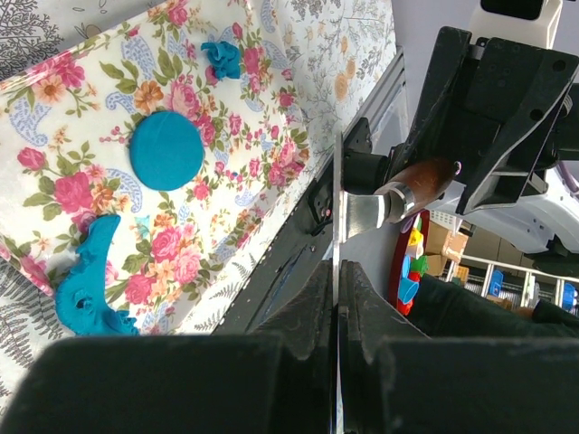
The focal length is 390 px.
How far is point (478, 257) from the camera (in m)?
3.974
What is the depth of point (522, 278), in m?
3.951
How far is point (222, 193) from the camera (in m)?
0.369
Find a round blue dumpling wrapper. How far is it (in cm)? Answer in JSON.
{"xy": [166, 142], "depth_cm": 29.6}
